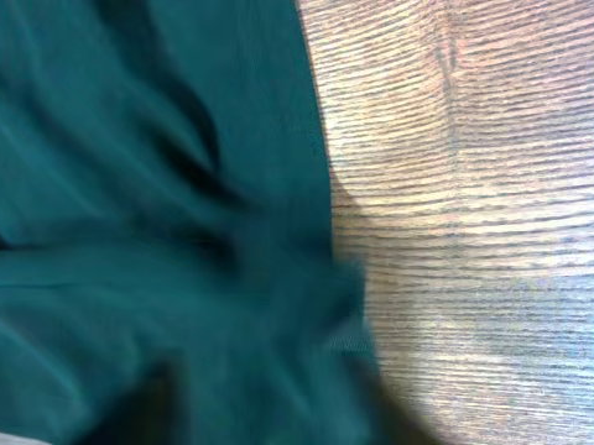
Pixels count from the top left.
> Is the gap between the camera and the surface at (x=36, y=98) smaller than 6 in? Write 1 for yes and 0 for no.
0
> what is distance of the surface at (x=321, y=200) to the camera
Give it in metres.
0.153 m
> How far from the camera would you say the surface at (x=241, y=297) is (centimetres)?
16.9 cm
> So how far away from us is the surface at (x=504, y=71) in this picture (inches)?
5.1 in
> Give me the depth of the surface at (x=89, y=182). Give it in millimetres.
186 mm
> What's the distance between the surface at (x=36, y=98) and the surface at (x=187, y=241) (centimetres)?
10.7 cm
